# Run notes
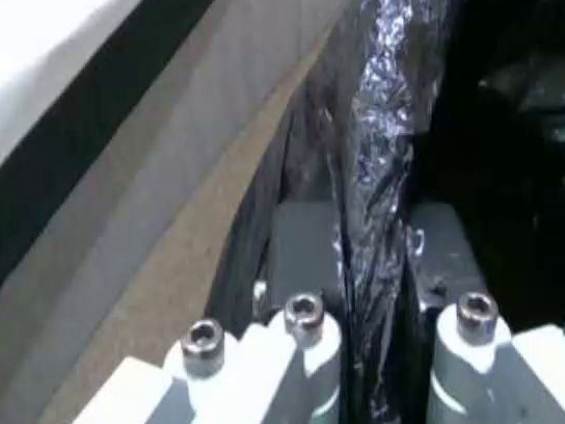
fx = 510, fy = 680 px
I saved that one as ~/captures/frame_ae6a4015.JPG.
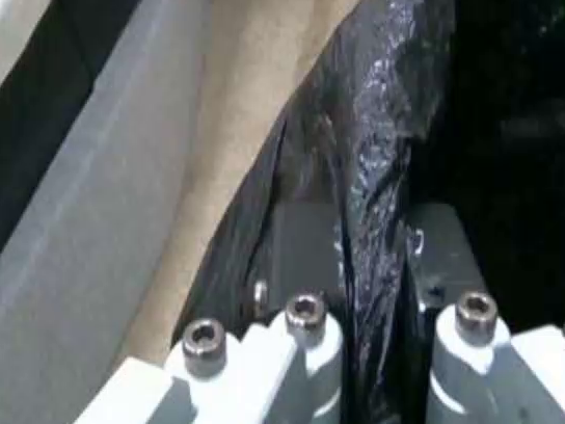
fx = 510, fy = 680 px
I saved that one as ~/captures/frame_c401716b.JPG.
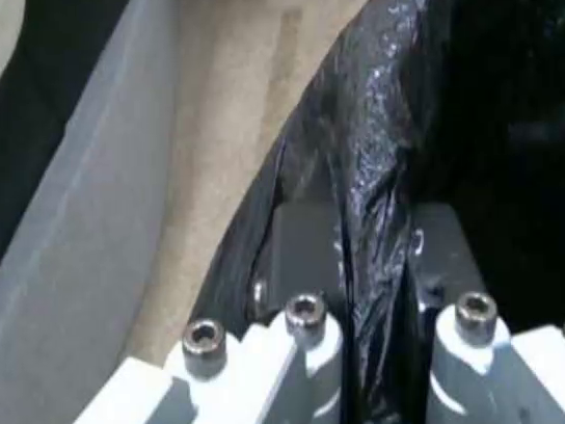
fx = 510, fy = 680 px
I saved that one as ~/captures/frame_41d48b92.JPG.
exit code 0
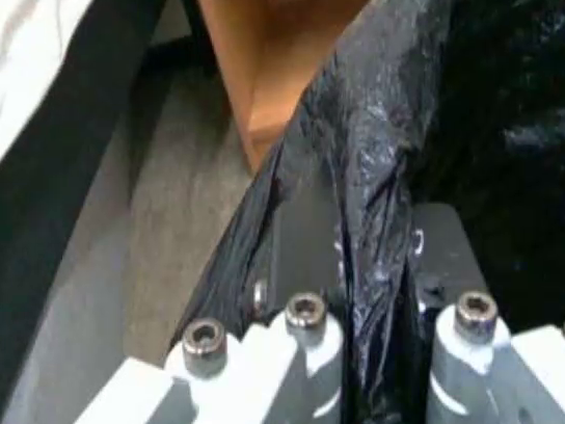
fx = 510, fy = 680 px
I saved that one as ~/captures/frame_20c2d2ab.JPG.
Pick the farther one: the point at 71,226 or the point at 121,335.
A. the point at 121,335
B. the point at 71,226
A

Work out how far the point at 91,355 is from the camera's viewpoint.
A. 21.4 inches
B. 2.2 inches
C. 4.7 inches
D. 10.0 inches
A

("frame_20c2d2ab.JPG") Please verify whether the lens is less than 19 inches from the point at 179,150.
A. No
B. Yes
A

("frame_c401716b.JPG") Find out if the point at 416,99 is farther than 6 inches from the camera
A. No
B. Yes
A

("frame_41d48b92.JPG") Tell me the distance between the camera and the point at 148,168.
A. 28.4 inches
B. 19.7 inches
A

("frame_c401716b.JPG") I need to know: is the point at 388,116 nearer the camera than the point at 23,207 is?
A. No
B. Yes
B

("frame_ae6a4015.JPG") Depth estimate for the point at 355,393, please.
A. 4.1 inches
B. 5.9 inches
A

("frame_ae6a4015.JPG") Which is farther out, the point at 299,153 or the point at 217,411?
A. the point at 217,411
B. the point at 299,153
B

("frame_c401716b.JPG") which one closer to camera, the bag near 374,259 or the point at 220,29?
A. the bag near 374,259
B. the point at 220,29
A

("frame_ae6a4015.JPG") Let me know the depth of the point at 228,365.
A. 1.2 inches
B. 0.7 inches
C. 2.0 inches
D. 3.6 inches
D

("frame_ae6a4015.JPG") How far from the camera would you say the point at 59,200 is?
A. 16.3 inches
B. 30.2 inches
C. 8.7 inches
A

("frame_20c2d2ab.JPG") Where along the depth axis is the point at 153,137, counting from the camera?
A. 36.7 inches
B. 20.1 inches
A

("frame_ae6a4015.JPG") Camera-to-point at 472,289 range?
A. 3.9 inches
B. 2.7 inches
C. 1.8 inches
A

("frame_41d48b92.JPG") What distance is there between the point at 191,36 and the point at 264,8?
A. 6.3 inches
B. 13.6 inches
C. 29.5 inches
A

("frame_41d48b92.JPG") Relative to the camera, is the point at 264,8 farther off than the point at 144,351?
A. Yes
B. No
A

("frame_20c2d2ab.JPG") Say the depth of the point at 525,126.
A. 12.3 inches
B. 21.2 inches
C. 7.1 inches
C

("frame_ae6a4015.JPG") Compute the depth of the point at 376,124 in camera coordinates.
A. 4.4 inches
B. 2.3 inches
A

